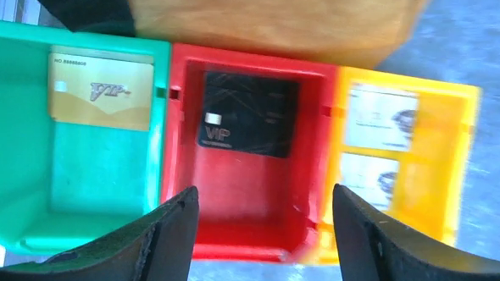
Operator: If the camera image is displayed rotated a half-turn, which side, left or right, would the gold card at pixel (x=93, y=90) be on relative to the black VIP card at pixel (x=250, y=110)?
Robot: Right.
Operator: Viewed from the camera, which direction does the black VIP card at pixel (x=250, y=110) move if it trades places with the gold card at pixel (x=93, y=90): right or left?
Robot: Left.
